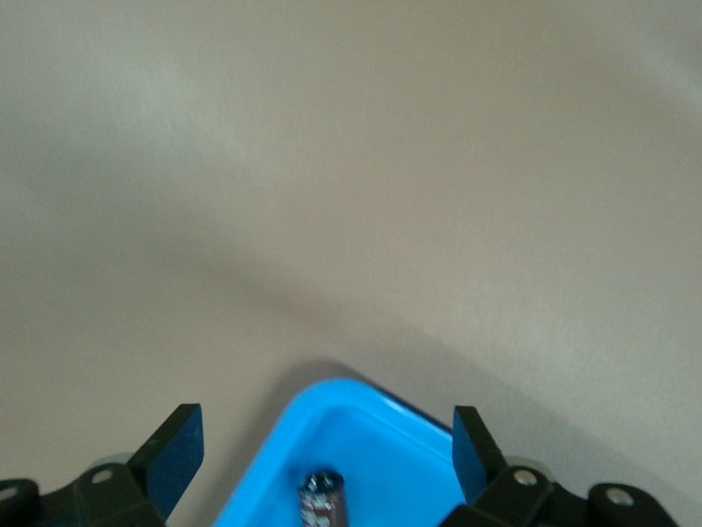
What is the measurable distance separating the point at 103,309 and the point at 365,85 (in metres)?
0.22

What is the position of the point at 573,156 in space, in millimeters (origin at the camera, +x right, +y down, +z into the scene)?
(143, -73, 276)

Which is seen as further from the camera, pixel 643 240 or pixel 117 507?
pixel 643 240

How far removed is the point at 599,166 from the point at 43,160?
0.36 metres

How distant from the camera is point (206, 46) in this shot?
0.27m

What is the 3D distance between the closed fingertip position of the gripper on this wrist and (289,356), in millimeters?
117

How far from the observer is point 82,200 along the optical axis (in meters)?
0.27

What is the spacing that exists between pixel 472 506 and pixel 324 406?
16.8 centimetres

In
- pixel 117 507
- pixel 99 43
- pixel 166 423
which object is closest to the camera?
pixel 117 507

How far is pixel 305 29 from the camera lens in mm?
269

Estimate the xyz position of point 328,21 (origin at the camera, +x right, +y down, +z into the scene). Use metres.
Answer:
(-0.017, -0.157, 0.269)

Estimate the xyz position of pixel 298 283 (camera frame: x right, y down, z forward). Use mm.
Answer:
(-36, 10, 275)

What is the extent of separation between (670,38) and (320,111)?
0.759 feet

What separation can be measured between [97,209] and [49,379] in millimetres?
115

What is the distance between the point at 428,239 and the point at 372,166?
0.06 meters

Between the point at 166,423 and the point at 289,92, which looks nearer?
the point at 166,423

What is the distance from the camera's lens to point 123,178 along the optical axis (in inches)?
10.61

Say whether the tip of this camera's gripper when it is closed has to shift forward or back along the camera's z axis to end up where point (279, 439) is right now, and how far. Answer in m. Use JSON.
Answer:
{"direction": "forward", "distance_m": 0.081}

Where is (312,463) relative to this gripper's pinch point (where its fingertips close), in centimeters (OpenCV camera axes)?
(-1.7, 6.5, 11.1)

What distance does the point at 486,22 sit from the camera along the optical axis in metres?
0.27

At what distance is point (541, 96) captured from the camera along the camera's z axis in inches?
10.78

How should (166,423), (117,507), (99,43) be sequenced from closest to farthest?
(117,507)
(166,423)
(99,43)

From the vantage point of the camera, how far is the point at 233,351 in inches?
10.87

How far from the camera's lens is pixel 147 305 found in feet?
0.90

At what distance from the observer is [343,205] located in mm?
274

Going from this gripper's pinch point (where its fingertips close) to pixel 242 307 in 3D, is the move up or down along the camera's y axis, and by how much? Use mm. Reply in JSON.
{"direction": "up", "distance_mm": 37}

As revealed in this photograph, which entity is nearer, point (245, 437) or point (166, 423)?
point (166, 423)
